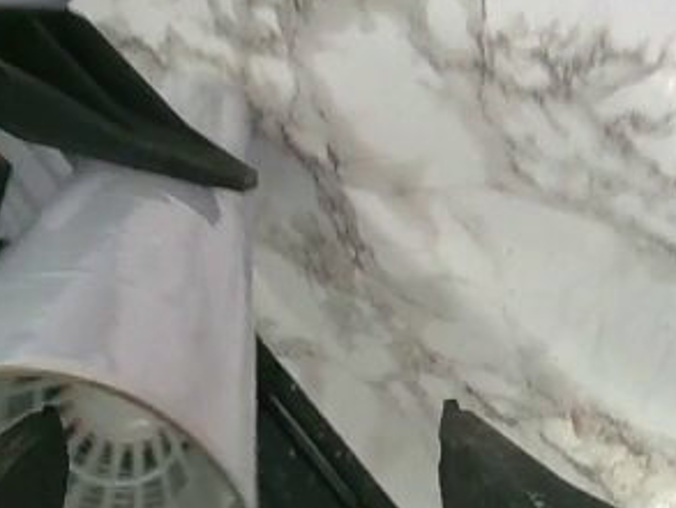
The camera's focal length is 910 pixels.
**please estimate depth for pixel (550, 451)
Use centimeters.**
38.8 cm

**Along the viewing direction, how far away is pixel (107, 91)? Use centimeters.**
26.1 cm

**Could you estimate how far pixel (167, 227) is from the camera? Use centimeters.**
21.0 cm

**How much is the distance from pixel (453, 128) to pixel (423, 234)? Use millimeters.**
53 mm

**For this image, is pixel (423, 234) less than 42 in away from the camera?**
Yes

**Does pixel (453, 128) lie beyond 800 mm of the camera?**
No

